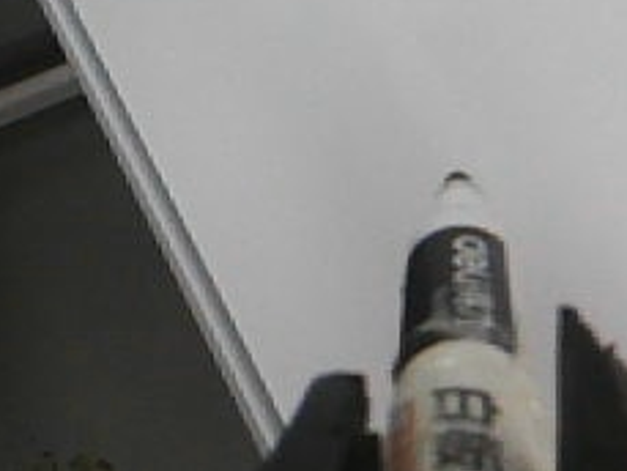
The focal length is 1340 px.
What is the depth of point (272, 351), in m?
0.47
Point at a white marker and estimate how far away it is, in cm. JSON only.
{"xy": [464, 434], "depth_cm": 9.9}
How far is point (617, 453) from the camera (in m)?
0.10
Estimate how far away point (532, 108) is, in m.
0.38
